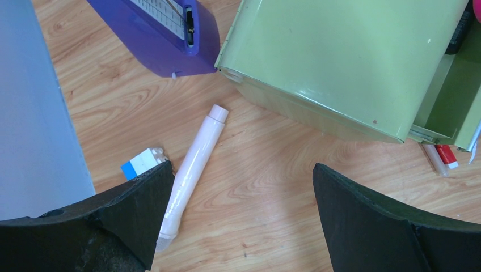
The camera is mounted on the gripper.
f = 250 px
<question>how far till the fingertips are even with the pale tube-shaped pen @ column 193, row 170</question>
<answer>approximately 11.0 cm</answer>
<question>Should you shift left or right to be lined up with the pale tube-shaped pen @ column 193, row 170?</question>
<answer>left</answer>
